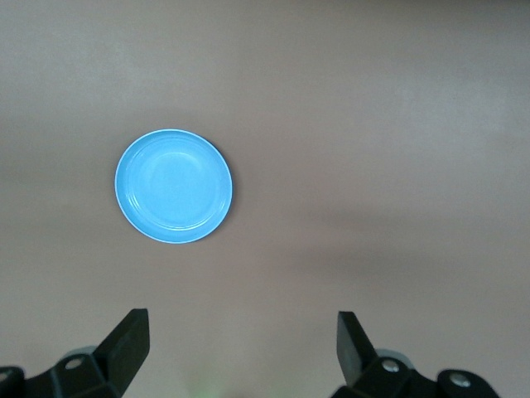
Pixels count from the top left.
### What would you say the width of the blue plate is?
About 19.8 cm, judging by the image.

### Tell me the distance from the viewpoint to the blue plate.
Close to 56.0 cm.

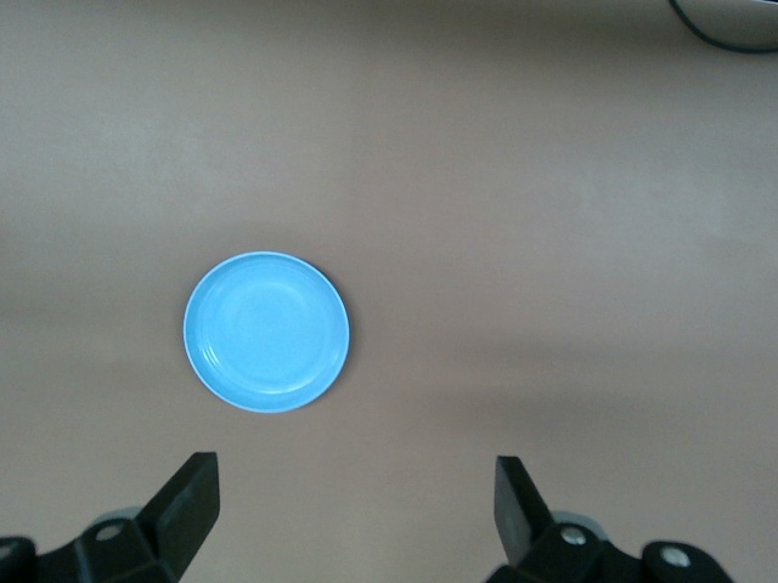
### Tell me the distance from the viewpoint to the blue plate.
Close to 58.1 cm.

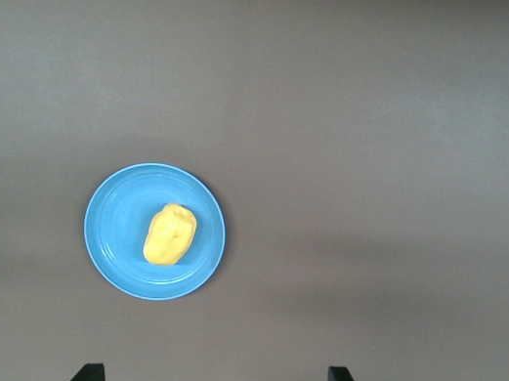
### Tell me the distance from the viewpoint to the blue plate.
Close to 54.1 cm.

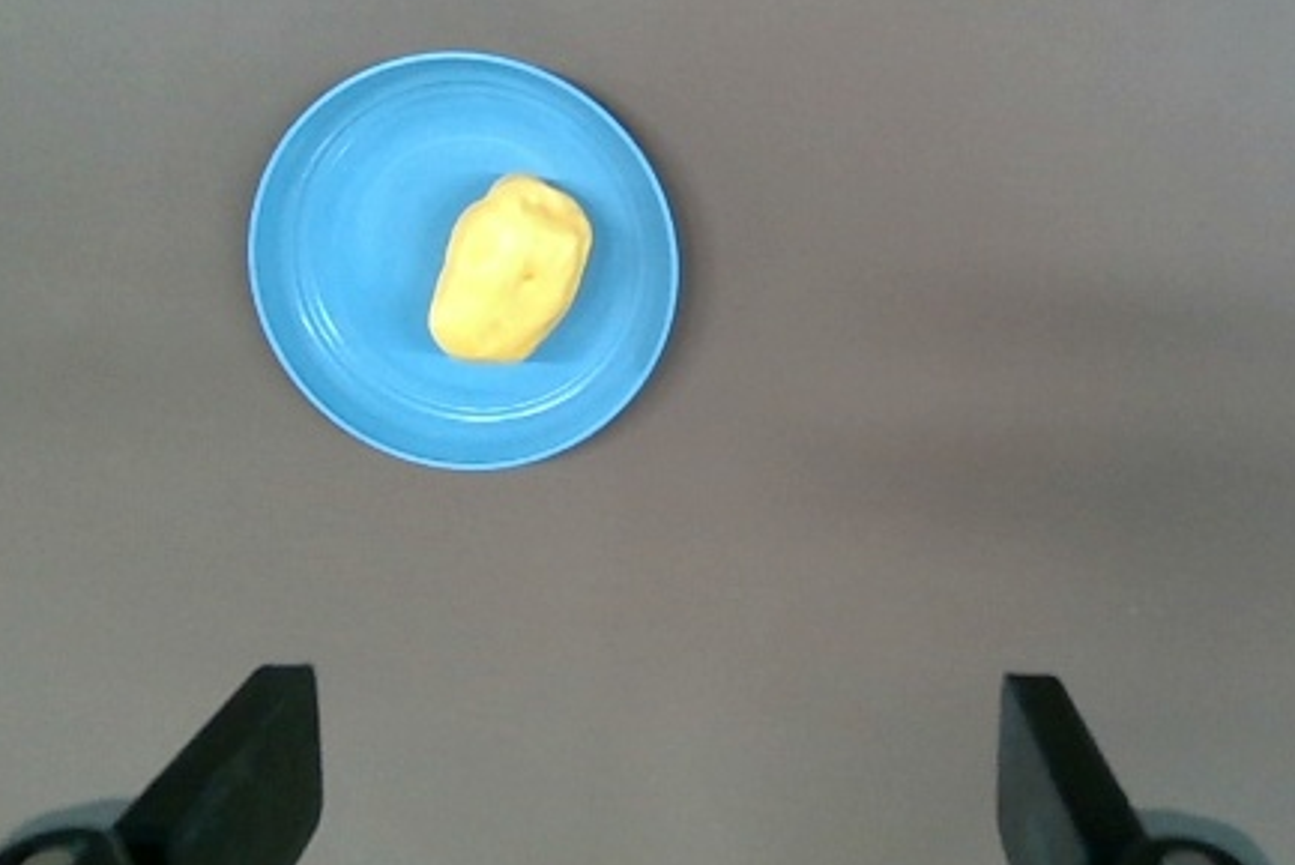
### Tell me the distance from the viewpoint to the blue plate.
Close to 54.4 cm.

